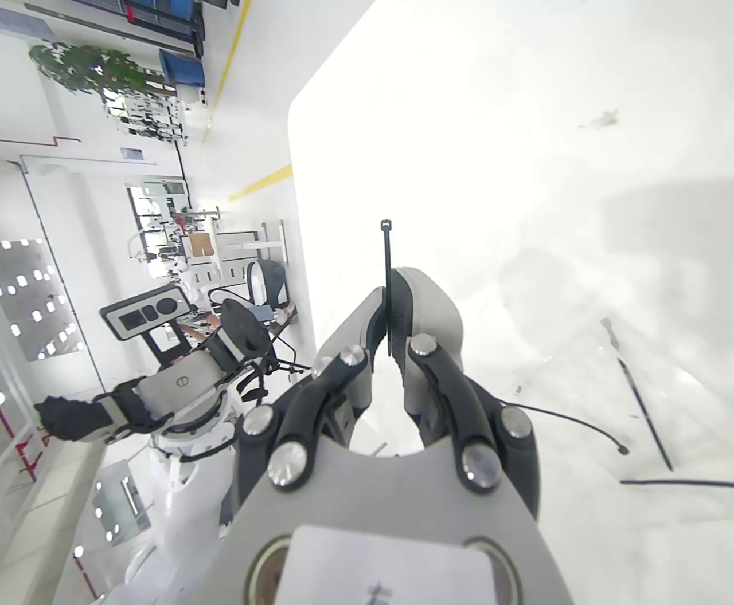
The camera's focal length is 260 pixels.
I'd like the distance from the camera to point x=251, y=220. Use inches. 146.0in.
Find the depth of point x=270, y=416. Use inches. 2.8in.
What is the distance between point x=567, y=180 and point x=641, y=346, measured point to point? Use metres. 0.115m.
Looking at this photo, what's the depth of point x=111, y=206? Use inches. 180.8in.
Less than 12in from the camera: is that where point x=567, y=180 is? Yes.
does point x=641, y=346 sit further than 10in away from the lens No.
